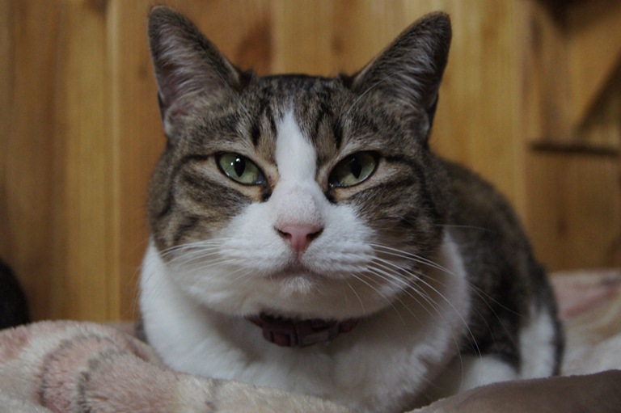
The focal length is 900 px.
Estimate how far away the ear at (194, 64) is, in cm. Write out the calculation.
Opposite edges: (152, 7), (218, 101)
Real size ≈ 4.9 cm
Size in the image = √((218 − 152)² + (101 − 7)²) = 115 px
Depth = focal length × real size ÷ size in the image = 900 × 4.9 ÷ 115 = 38.3 cm
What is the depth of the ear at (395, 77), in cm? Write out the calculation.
Opposite edges: (449, 17), (386, 107)
Real size ≈ 4.7 cm
Size in the image = √((449 − 386)² + (107 − 17)²) = 110 px
Depth = focal length × real size ÷ size in the image = 900 × 4.7 ÷ 110 = 38.5 cm
